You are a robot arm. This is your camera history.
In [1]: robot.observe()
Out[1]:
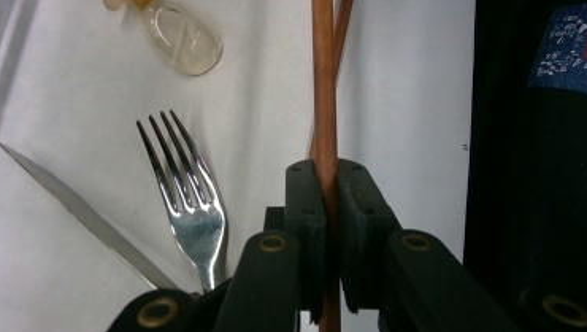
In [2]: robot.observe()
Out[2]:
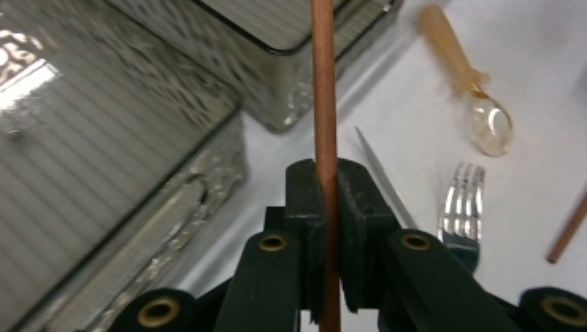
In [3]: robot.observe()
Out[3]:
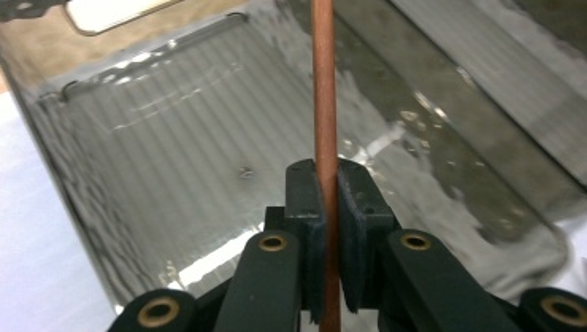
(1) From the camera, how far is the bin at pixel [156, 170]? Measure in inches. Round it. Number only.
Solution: 8
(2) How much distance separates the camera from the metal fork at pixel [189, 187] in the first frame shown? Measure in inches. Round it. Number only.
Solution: 6
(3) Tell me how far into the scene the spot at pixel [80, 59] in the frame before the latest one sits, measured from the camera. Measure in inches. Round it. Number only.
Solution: 9
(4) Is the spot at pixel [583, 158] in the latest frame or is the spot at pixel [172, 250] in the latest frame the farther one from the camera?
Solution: spot at pixel [583, 158] in the latest frame
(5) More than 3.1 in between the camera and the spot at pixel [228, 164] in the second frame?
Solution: yes
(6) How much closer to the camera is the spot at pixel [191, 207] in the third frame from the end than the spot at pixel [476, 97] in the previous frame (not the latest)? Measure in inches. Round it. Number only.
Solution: 3
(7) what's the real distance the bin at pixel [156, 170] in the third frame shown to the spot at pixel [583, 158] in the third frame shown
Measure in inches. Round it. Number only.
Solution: 12
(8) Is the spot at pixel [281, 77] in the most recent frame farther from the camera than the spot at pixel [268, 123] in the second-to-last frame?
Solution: yes
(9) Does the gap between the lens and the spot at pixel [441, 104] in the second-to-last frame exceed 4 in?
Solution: yes
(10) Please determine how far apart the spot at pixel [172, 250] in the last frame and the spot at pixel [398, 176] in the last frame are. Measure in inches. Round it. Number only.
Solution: 6
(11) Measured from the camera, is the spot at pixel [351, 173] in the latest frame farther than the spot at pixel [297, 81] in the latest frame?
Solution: no
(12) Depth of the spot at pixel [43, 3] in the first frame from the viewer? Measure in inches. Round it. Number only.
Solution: 7
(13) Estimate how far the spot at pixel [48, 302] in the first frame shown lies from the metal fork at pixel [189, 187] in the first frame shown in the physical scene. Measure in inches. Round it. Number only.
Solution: 3
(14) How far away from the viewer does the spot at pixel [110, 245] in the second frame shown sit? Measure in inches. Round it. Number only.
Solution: 5
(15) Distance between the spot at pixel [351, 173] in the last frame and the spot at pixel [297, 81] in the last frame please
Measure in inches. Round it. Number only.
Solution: 7
